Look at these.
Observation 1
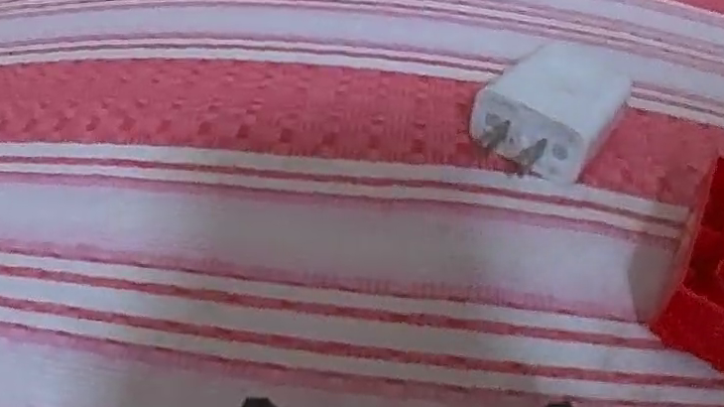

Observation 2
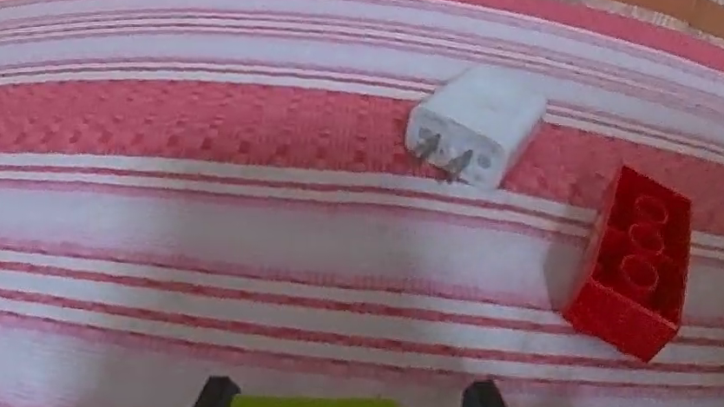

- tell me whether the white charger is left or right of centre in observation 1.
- Right.
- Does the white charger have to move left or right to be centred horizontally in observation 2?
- Left.
